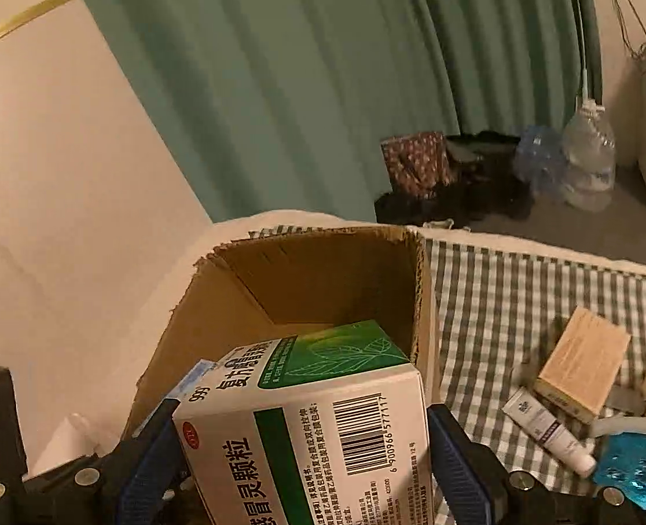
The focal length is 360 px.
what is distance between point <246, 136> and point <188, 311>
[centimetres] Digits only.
53.7
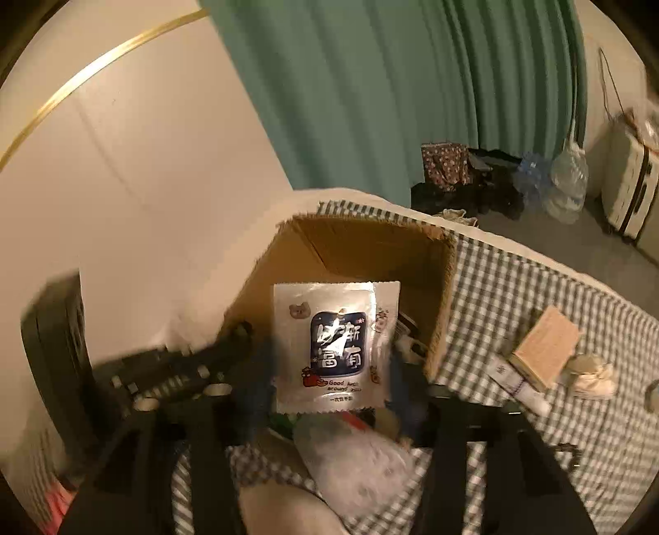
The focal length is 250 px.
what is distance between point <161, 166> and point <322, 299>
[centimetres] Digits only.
43.8
